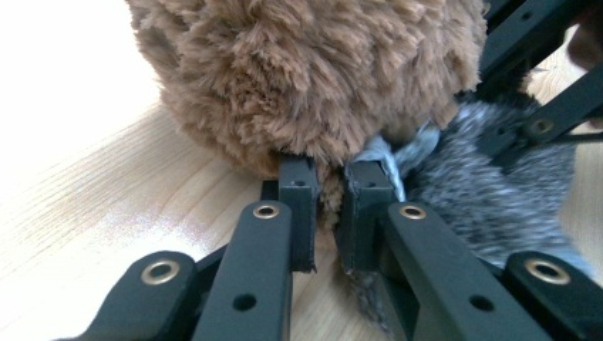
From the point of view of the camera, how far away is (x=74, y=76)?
0.16 metres

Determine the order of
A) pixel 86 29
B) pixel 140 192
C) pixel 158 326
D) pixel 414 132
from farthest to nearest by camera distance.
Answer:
pixel 86 29, pixel 140 192, pixel 414 132, pixel 158 326

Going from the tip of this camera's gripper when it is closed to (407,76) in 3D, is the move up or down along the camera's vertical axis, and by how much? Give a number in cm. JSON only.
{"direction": "up", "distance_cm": 3.0}

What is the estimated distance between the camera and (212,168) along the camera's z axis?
14.7 cm

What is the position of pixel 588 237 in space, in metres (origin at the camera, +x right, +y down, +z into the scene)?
(0.167, 0.039, 0.178)

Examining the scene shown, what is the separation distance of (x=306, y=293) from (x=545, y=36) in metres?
0.14

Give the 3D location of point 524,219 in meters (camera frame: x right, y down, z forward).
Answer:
(0.074, 0.016, 0.101)

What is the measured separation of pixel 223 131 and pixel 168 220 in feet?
0.18

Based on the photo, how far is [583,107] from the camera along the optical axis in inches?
4.25

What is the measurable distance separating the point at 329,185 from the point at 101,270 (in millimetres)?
90

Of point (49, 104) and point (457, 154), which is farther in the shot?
point (49, 104)

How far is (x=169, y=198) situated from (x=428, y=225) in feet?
0.35

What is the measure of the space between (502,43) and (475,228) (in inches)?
2.86

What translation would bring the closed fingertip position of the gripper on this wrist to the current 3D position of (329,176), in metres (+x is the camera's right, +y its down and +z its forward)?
(-0.001, 0.000, -0.016)

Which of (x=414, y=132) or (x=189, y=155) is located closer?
(x=414, y=132)

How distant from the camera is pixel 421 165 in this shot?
0.11 m

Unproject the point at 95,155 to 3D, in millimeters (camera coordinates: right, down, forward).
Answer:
(-92, -7, 137)

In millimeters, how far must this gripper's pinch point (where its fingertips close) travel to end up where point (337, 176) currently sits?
16

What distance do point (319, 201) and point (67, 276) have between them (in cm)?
9.4

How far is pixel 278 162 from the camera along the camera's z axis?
9.8 centimetres

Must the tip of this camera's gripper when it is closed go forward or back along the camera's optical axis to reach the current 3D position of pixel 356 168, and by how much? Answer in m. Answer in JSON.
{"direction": "back", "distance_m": 0.021}

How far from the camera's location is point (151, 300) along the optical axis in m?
0.05

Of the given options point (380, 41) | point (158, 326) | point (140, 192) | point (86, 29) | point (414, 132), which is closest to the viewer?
point (158, 326)

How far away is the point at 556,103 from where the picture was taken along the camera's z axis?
0.12m

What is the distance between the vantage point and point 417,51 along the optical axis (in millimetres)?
87

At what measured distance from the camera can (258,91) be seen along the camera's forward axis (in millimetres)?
88

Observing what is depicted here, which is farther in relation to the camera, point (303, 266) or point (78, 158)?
point (78, 158)
